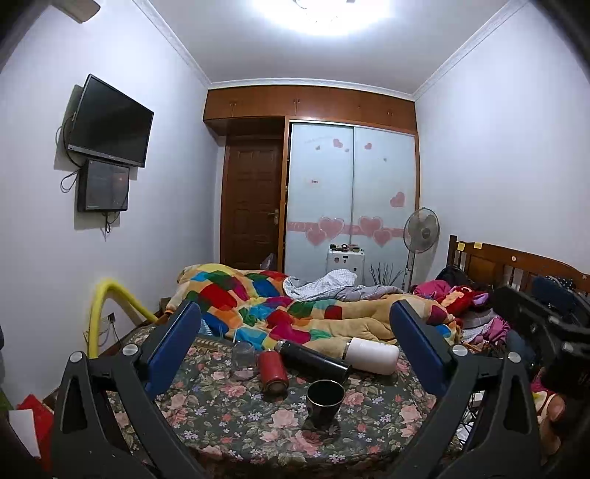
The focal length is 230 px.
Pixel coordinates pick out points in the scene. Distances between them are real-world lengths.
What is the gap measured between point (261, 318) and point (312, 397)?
66.4cm

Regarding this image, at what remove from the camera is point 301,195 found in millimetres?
2400

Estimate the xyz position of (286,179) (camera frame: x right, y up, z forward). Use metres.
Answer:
(-0.101, 0.613, 2.373)

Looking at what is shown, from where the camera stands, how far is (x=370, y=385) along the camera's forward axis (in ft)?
1.462

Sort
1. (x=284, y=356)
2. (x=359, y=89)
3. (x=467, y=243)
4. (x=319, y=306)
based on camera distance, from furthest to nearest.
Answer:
(x=359, y=89)
(x=467, y=243)
(x=319, y=306)
(x=284, y=356)

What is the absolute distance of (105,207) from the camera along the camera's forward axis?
3.167 feet

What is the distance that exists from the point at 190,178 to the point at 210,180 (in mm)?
576

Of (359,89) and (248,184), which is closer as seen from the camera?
(359,89)

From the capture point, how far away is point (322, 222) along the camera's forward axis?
2.412 metres

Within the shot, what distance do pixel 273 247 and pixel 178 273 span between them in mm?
1326

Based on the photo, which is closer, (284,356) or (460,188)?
(284,356)

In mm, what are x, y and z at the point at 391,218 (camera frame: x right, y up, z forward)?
(1066, 208, 2359)

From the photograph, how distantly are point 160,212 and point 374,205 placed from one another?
2141 millimetres

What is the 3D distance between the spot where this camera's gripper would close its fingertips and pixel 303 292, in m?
1.150

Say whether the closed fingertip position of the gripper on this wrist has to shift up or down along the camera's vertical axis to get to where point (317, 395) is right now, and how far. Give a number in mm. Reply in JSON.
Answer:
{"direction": "down", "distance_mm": 278}

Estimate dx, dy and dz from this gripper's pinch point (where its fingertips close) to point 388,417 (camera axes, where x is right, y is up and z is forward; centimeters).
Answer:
(19.7, -34.7, 20.5)

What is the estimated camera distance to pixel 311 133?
2329 millimetres

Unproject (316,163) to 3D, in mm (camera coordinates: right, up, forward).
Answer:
(221, 804, 2358)

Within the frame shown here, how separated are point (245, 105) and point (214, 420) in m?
2.760

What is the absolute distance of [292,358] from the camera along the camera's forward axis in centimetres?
51.3

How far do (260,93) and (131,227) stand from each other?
2.029m

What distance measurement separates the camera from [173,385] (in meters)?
0.418

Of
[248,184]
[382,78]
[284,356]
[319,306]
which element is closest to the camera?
[284,356]

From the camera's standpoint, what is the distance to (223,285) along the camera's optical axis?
1.044m

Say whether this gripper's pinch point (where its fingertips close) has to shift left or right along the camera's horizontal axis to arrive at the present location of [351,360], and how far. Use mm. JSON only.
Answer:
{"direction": "right", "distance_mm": 139}

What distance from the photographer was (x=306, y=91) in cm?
223.8

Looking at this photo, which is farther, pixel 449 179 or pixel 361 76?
pixel 361 76
